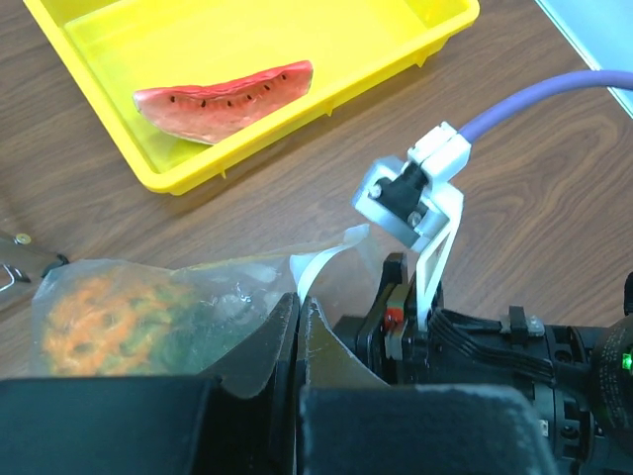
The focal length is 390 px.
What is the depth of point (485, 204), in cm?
40.5
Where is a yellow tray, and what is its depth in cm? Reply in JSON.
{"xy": [120, 47], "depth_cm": 38.7}
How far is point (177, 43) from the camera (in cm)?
39.7
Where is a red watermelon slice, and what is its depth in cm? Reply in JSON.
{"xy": [205, 114], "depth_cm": 33.2}
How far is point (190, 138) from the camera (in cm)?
34.2
